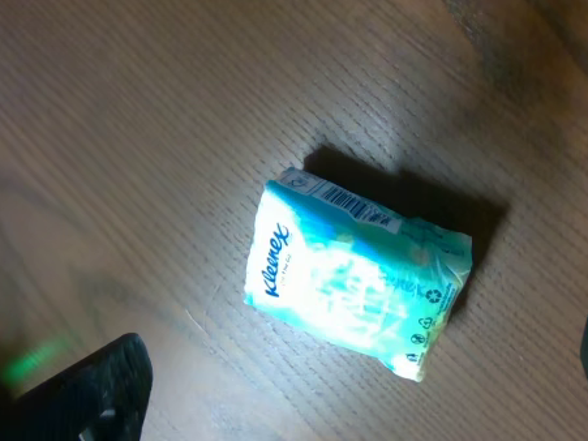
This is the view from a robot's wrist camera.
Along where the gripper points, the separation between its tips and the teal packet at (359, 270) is 4 centimeters.
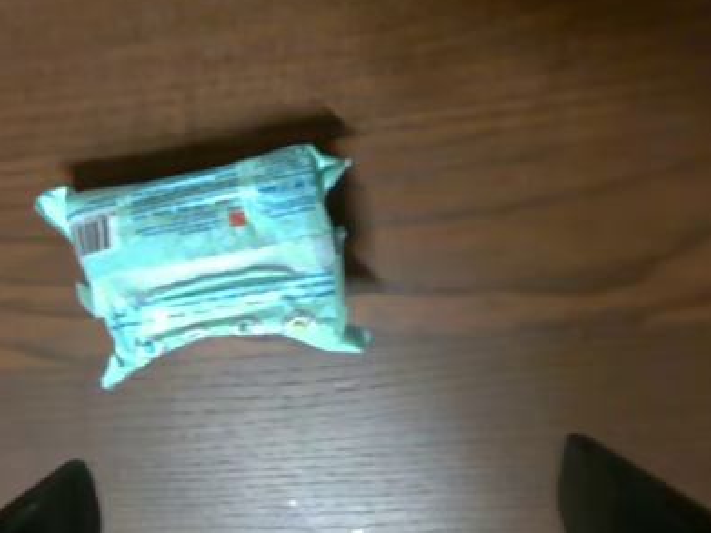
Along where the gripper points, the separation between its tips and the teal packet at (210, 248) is 12 centimeters.
